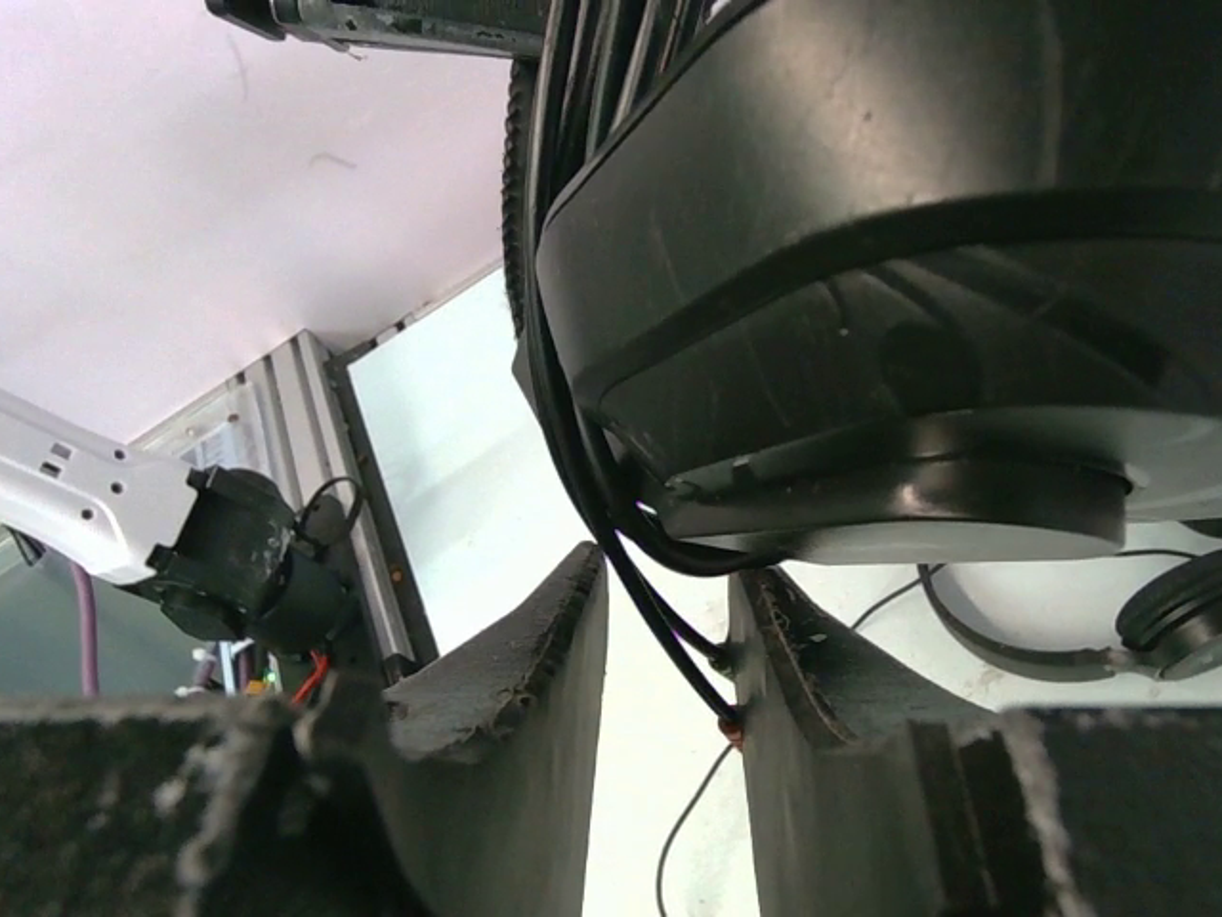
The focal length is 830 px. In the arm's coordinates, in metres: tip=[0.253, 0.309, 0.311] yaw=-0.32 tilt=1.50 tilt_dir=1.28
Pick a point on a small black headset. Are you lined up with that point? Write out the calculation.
Small black headset: pixel (1211, 612)
Going straight down, the gripper lands at: (889, 845)
Error right in the picture ~ 0.148 m
Error up in the picture ~ 0.069 m
Picture right, in the arm's axes = (cos(yaw), sin(yaw)) = (cos(-0.32), sin(-0.32)) = (0.949, -0.315)
Picture up, in the arm's axes = (-sin(yaw), cos(yaw)) = (0.315, 0.949)
Move = error right * picture right + error up * picture up = 0.148 * (0.949, -0.315) + 0.069 * (0.315, 0.949) = (0.162, 0.019) m
Target = tip + move = (0.253, 0.309) + (0.162, 0.019) = (0.415, 0.328) m
Length of the move = sqrt(0.162**2 + 0.019**2) = 0.163 m
Lined up (within 0.02 m)? 0.163 >= 0.02, so no
